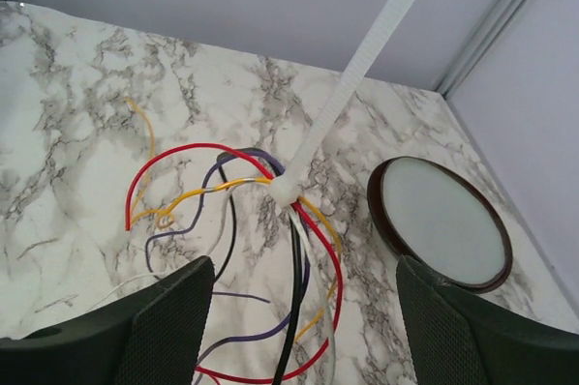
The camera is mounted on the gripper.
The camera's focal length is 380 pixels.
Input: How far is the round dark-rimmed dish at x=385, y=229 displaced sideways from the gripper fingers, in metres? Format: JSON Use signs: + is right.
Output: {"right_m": 0.088}
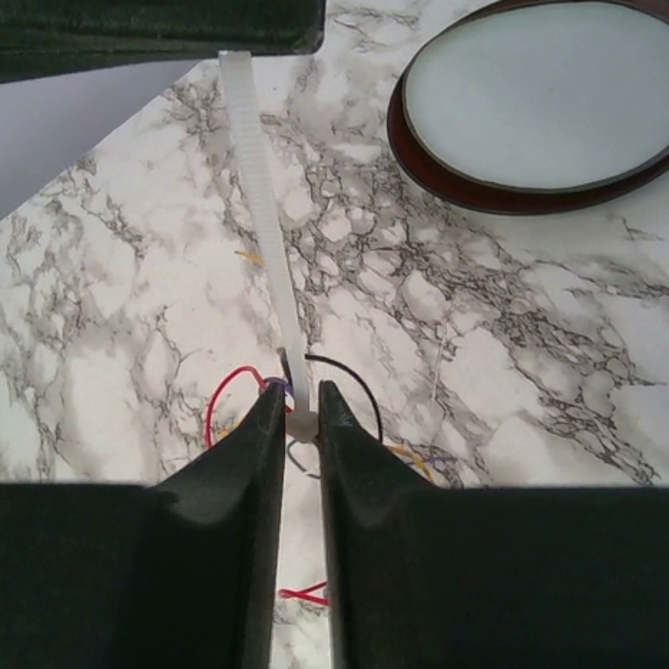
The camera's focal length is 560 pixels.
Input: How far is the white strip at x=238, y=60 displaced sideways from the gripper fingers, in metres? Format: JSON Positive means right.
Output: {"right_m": -0.005}
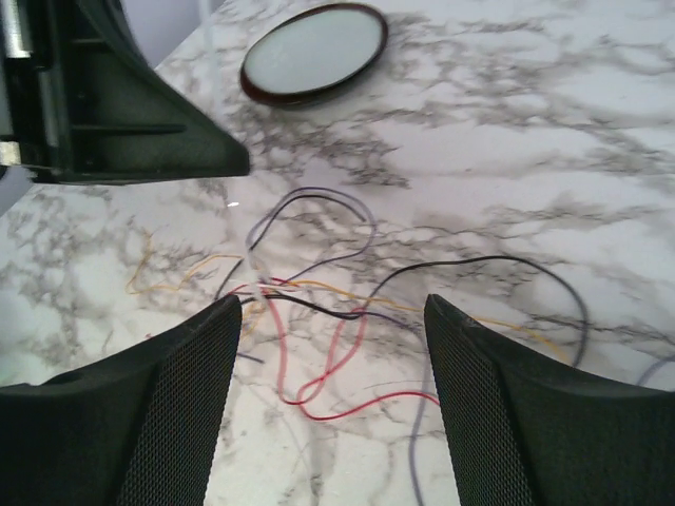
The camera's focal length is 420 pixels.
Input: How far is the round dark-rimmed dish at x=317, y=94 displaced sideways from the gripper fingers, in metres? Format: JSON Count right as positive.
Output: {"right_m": -0.020}
